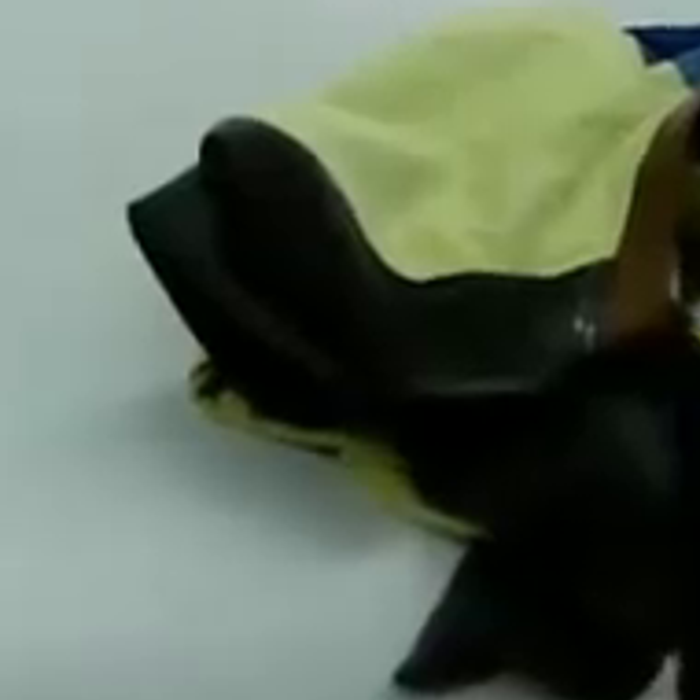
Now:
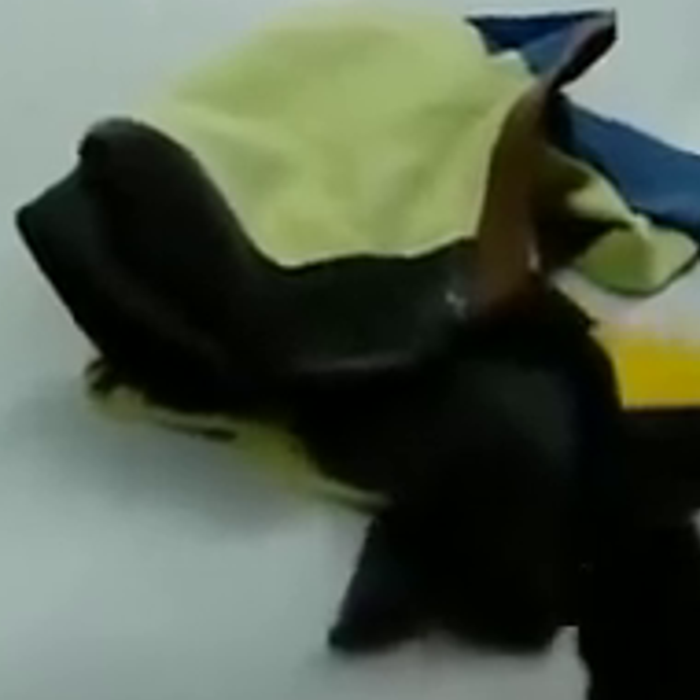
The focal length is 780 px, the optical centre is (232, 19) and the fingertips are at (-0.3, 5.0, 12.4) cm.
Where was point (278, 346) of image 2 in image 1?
[395, 363]
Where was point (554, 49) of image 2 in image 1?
out of view
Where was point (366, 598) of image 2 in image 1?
[448, 633]
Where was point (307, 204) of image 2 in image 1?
[446, 216]
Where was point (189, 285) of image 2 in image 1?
[305, 294]
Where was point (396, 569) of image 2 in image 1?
[483, 604]
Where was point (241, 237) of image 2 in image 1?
[364, 247]
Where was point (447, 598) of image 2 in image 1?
[532, 640]
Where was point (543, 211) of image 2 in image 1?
[688, 236]
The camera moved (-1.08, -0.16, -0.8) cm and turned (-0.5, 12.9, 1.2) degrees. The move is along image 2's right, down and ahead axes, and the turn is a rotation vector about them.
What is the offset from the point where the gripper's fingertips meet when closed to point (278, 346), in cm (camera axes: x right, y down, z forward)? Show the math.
Same point in image 1: (395, 363)
Lens distortion: too large to triangulate
Estimated depth ≈ 18.3 cm
Right of the camera ≈ 1.1 cm
Down from the camera ≈ 8.2 cm
From the fingertips = (right, down, depth) - fingertips = (1.1, 8.2, 18.3) - (-0.3, 5.0, 12.4) = (1.4, 3.2, 5.9) cm
Is that point where the fingertips would close? no
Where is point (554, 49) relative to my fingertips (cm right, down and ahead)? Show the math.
Same point in image 1: out of view, so can't triangulate
Estimated depth ≈ 30.3 cm
Right of the camera ≈ 13.3 cm
Down from the camera ≈ 1.3 cm
From the fingertips = (right, down, depth) - fingertips = (13.3, 1.3, 30.3) - (-0.3, 5.0, 12.4) = (13.6, -3.7, 17.9) cm
Is that point where the fingertips would close? no
